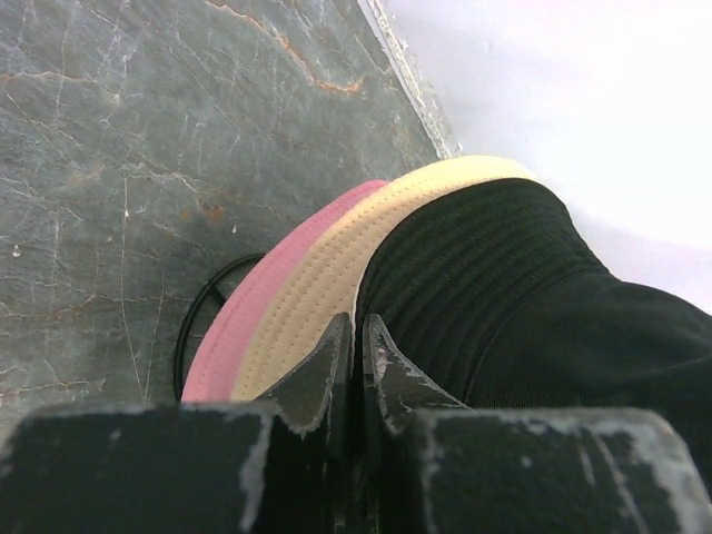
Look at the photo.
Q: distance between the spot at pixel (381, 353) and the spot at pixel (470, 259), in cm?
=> 9.7
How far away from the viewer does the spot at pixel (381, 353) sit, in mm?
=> 105
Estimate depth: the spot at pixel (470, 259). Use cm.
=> 19.0
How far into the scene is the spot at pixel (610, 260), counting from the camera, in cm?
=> 71.0
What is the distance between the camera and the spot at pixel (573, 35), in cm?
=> 39.2
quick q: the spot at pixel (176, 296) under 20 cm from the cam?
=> no
